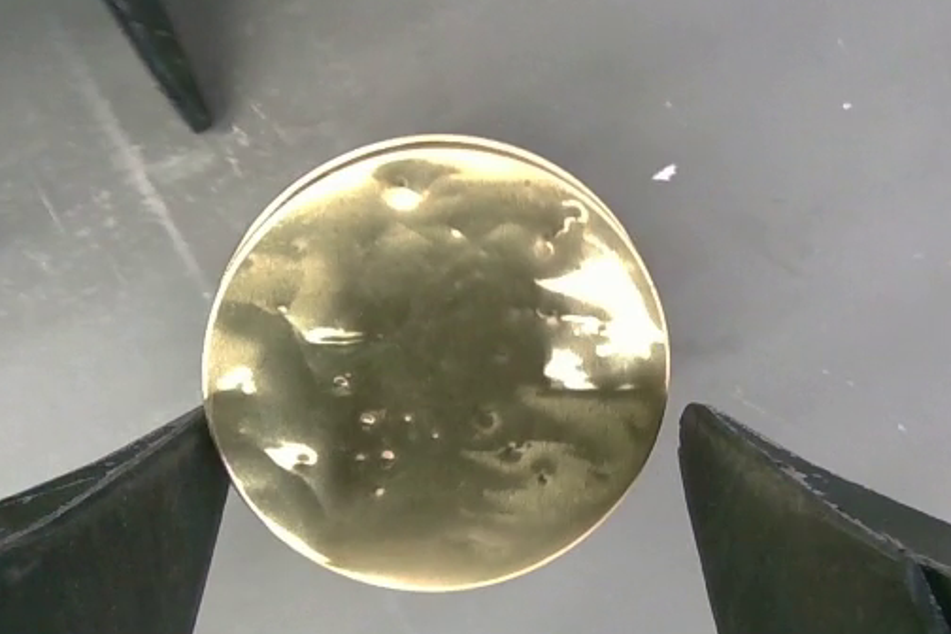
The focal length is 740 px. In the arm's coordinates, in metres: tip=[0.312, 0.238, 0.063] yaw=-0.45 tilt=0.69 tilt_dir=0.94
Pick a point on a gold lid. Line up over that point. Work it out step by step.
Gold lid: pixel (434, 353)
Spot straight below the gripper: (456, 421)
Offset right in the picture ≈ -0.007 m
Offset up in the picture ≈ 0.019 m
Picture right, in the arm's axes = (cos(yaw), sin(yaw)) = (cos(-0.45), sin(-0.45)) = (0.900, -0.435)
Picture up, in the arm's axes = (-sin(yaw), cos(yaw)) = (0.435, 0.900)
Move = offset right · picture right + offset up · picture up = -0.007 · (0.900, -0.435) + 0.019 · (0.435, 0.900) = (0.002, 0.020) m
Goal = tip + move = (0.312, 0.238) + (0.002, 0.020) = (0.314, 0.258) m
Distance to move = √(0.002² + 0.020²) = 0.02010 m
Lined up to begin with (within 0.02 m)? 0.02010 ≥ 0.02, so no
